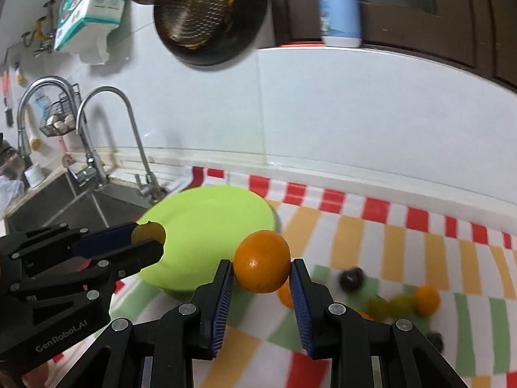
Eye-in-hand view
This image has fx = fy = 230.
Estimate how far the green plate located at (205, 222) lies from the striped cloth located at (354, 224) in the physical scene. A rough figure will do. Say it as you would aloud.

two hundred twenty-eight millimetres

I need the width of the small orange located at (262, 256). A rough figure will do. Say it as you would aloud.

twenty-nine millimetres

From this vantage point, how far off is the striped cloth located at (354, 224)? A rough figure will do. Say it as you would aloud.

three hundred twenty-six millimetres

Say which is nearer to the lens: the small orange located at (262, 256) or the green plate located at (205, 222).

the small orange

